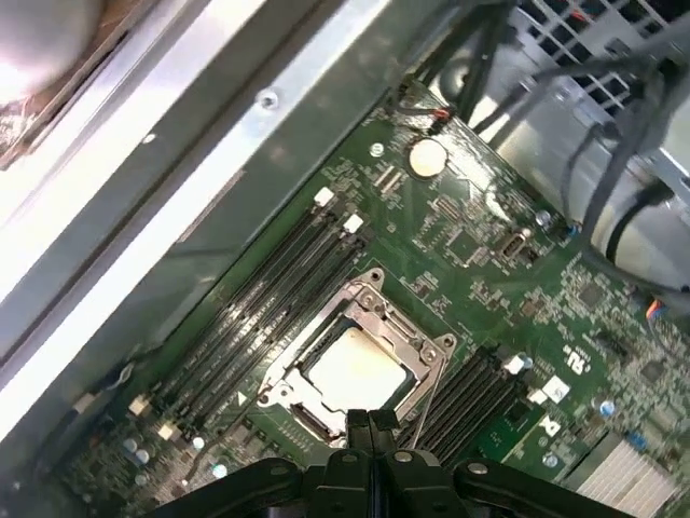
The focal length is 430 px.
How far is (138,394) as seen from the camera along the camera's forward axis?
9.55 inches

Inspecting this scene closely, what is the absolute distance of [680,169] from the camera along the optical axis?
16.0 cm

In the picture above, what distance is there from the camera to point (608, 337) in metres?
0.243

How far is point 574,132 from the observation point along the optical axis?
0.833ft

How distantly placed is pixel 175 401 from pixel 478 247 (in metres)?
0.192

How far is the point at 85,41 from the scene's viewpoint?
0.244 meters

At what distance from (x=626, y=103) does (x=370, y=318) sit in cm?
18.3

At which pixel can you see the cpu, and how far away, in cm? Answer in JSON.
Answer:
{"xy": [355, 370], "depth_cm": 23.7}

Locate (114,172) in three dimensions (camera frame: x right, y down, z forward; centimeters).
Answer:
(-4.7, -1.9, 8.7)

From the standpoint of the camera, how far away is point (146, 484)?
246 millimetres

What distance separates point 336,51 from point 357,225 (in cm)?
13.7

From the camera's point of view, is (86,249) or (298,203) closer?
(86,249)

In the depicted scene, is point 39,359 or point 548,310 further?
point 548,310

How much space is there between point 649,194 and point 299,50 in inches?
9.87

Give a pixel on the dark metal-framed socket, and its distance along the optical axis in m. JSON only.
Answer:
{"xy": [380, 309], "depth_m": 0.239}

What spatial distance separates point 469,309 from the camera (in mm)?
245

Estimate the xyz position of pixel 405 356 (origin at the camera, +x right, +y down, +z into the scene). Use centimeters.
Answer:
(3.5, 5.1, 23.9)

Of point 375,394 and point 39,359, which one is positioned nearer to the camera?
point 39,359

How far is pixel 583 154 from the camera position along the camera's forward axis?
0.255m
